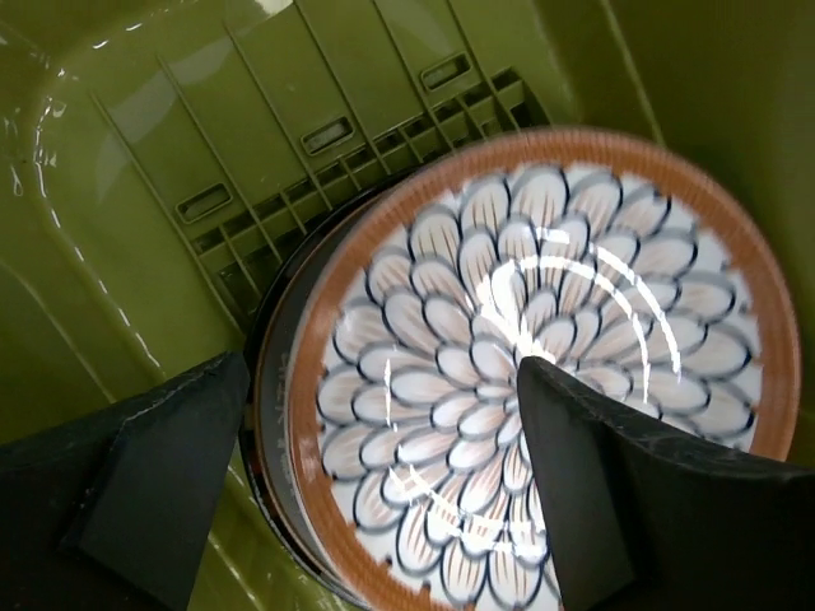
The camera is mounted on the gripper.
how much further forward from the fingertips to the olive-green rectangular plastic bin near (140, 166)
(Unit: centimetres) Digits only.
10.0
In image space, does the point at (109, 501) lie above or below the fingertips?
below
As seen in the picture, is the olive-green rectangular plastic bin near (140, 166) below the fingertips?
no
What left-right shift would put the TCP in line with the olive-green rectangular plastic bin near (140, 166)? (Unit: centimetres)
left 10.5
